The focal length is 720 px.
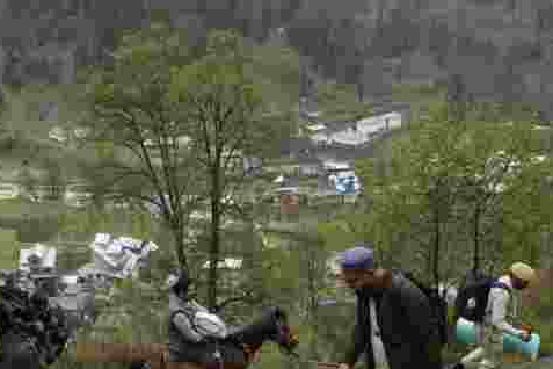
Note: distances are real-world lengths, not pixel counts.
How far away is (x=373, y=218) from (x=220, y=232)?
593cm

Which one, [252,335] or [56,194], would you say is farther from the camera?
[56,194]

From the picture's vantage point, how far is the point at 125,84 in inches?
730

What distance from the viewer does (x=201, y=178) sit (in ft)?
68.3

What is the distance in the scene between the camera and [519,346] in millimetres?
10072

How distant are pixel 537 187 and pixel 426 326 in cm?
1363

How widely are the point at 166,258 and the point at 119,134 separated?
23.9ft

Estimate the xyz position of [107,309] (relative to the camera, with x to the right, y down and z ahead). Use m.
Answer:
(-6.74, 4.97, 29.82)

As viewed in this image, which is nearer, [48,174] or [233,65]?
[233,65]

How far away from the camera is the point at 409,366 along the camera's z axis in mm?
5827

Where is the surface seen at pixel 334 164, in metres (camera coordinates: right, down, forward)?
(6.28, -2.21, 76.67)

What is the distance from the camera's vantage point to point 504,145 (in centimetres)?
1774

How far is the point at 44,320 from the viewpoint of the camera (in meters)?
5.92

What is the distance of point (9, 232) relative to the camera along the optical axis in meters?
59.1

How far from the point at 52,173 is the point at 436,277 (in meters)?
57.8

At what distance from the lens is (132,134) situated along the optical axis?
19261mm

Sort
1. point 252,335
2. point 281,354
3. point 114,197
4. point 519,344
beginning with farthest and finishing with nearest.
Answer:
point 114,197 > point 281,354 > point 519,344 > point 252,335

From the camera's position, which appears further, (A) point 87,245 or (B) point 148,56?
(A) point 87,245

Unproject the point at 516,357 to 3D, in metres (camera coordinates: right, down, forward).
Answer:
(4.47, 3.22, 13.20)

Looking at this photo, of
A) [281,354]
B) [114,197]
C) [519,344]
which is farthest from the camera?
[114,197]

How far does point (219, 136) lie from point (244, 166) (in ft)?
7.47

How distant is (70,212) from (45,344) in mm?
61950

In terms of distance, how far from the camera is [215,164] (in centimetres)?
1937
